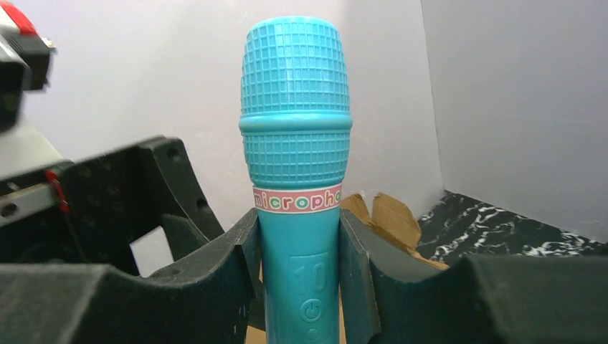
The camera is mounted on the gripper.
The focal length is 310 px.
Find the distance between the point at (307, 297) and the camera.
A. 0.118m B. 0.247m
A.
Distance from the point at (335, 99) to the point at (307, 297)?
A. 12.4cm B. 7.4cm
B.
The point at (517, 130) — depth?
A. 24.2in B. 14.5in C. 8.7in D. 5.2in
A.
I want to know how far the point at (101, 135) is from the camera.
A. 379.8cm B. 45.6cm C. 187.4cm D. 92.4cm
B.
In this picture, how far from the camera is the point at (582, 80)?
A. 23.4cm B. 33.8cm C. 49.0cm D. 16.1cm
C.
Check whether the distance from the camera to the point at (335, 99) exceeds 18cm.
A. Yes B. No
B.
